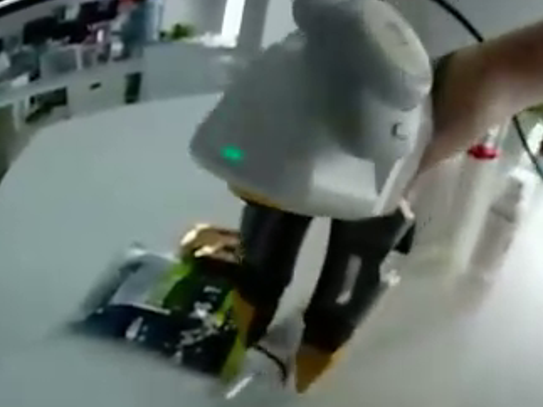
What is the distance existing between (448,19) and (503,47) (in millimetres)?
2903

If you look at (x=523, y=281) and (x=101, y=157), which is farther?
(x=101, y=157)

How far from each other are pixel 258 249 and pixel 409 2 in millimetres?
3175

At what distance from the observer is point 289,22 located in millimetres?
2558

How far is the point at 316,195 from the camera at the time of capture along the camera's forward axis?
10.9 cm

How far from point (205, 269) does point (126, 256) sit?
91 mm

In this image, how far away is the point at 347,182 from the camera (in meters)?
0.112

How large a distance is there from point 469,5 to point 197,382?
2.969m

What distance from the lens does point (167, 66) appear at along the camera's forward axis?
1.224 m

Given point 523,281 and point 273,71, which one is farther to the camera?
point 523,281

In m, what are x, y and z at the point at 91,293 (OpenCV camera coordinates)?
(-0.168, 0.068, 0.287)

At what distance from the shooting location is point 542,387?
18.5 centimetres

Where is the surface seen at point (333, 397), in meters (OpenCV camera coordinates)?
(0.035, 0.122, 0.200)

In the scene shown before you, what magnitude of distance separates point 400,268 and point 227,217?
0.647 ft

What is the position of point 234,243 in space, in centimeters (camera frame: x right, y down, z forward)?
(-3.7, 3.8, 35.4)

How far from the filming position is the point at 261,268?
0.199 metres

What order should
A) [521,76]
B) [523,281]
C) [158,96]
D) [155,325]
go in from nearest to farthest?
1. [521,76]
2. [155,325]
3. [523,281]
4. [158,96]

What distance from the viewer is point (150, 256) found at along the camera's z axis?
1.089ft

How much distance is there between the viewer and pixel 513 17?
1.906 metres

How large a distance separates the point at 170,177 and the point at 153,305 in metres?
0.266

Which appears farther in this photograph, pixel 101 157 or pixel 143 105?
pixel 143 105

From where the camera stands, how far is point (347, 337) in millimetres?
174

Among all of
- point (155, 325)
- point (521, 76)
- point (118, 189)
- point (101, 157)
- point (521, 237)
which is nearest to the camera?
point (521, 76)
